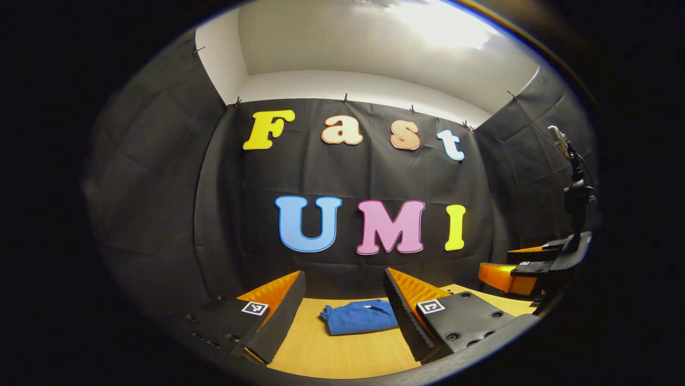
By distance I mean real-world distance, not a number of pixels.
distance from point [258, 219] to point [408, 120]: 1059 millimetres
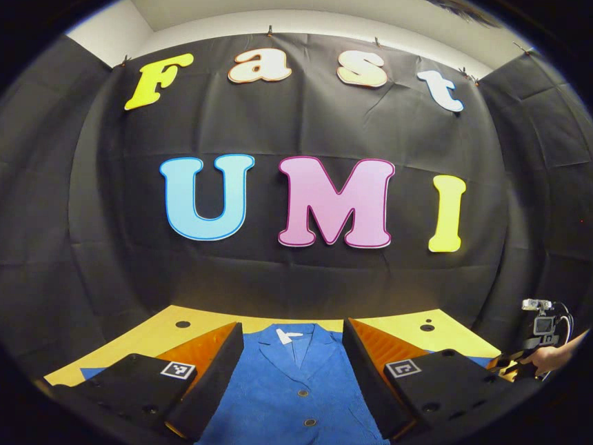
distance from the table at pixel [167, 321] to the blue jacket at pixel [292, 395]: 499 millimetres
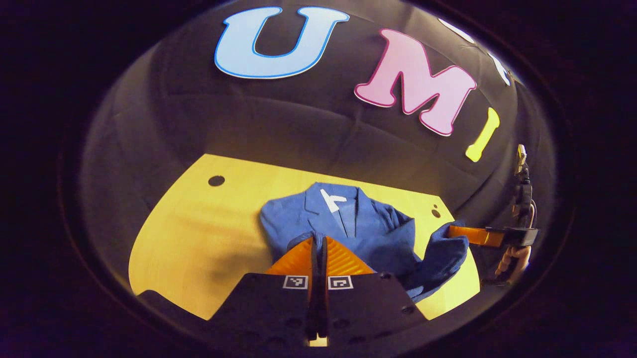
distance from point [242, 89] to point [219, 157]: 272 millimetres
